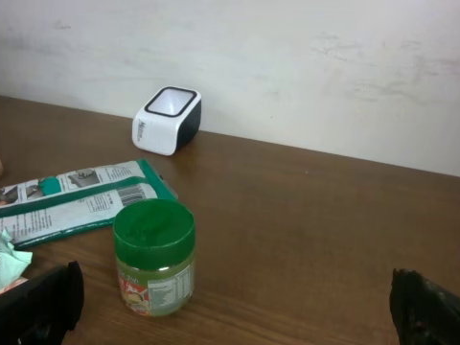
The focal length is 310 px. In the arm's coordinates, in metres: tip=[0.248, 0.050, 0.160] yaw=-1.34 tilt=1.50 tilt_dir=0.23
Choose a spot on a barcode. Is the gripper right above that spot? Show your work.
Barcode: at (130, 191)
Where the gripper would land: below the image
Offset right in the image ≈ -0.120 m
Offset up in the image ≈ 0.279 m
Image right, in the arm's axes = (cos(yaw), sin(yaw)) = (cos(-1.34), sin(-1.34)) = (0.229, -0.973)
Image up, in the arm's axes = (-sin(yaw), cos(yaw)) = (0.973, 0.229)
Move = offset right · image right + offset up · image up = -0.120 · (0.229, -0.973) + 0.279 · (0.973, 0.229) = (0.244, 0.181) m
Goal = tip + move = (0.248, 0.050) + (0.244, 0.181) = (0.492, 0.231) m
Distance to move = √(0.244² + 0.181²) = 0.304 m
Lined up (within 0.02 m)? 0.304 ≥ 0.02, so no
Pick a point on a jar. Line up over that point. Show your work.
Jar: at (153, 231)
Where the gripper would land: below the image
Offset right in the image ≈ -0.055 m
Offset up in the image ≈ 0.128 m
Image right, in the arm's axes = (cos(yaw), sin(yaw)) = (cos(-1.34), sin(-1.34)) = (0.229, -0.973)
Image up, in the arm's axes = (-sin(yaw), cos(yaw)) = (0.973, 0.229)
Move = offset right · image right + offset up · image up = -0.055 · (0.229, -0.973) + 0.128 · (0.973, 0.229) = (0.112, 0.083) m
Goal = tip + move = (0.248, 0.050) + (0.112, 0.083) = (0.360, 0.133) m
Distance to move = √(0.112² + 0.083²) = 0.139 m
Lined up before the move (within 0.02 m)? 0.139 ≥ 0.02, so no
